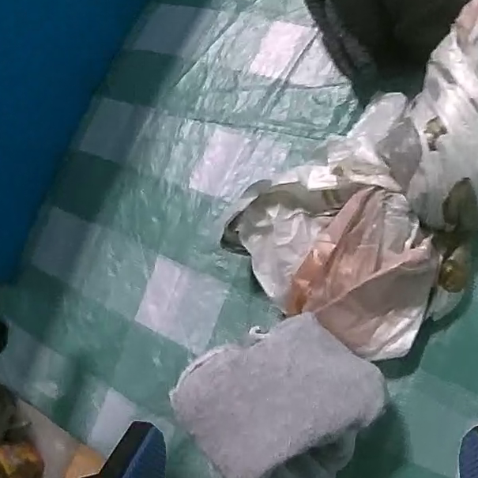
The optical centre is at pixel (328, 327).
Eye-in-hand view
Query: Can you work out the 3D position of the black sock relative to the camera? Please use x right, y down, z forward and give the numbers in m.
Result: [0.026, -0.111, 0.149]
